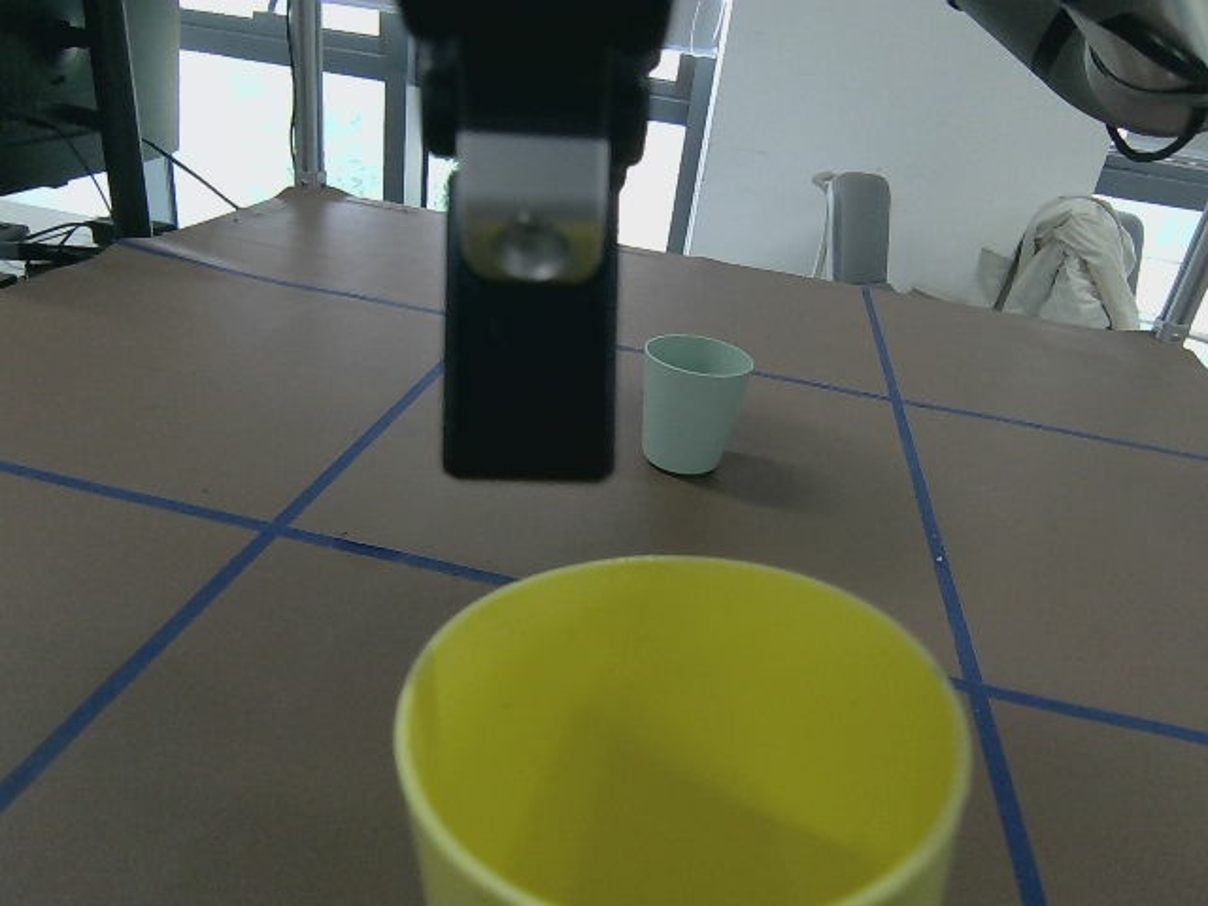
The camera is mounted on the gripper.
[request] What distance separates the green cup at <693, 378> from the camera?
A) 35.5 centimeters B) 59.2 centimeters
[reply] B
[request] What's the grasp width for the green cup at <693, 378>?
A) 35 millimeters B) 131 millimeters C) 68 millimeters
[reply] C
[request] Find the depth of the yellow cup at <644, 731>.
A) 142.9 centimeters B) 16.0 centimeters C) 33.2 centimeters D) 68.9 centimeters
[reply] B
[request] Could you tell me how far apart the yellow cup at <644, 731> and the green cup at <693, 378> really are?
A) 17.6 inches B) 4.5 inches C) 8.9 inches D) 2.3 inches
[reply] A
